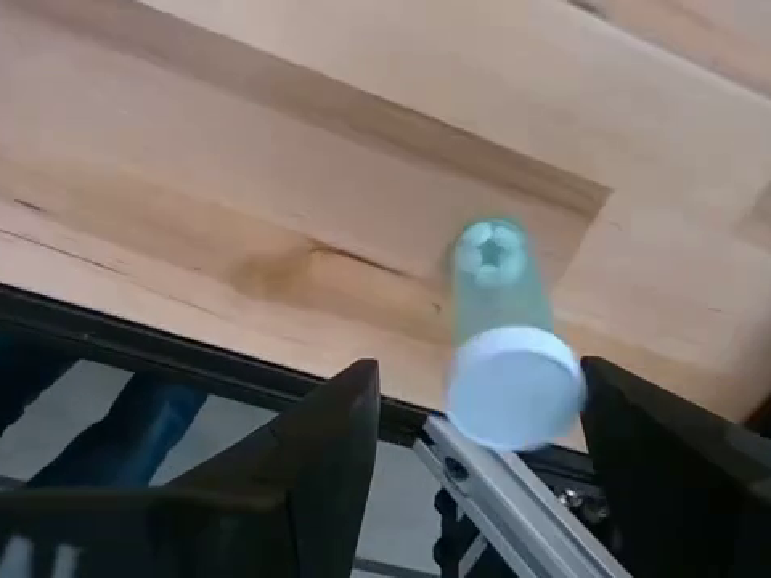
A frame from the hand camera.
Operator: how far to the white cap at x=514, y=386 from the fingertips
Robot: About 0.014 meters
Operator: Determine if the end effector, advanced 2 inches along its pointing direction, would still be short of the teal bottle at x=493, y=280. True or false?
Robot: False
